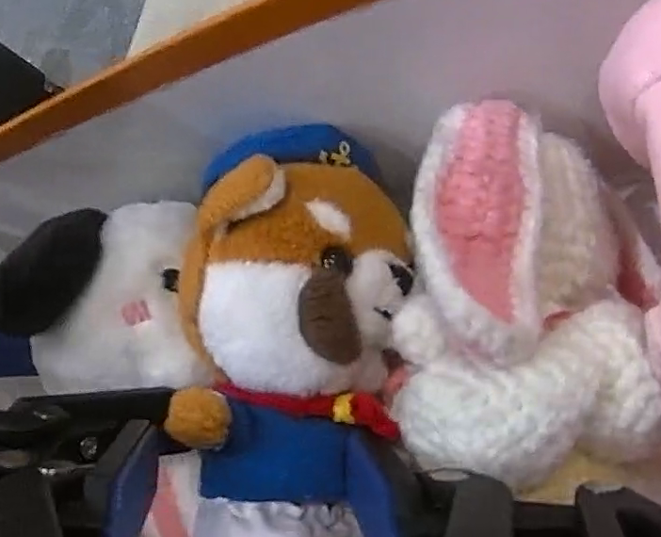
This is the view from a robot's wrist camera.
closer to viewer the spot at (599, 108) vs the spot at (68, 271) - the spot at (599, 108)
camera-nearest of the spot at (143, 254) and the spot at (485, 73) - the spot at (485, 73)
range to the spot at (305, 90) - 17 cm
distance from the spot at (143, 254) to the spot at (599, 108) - 12 cm
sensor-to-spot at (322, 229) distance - 16 cm
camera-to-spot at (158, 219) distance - 20 cm
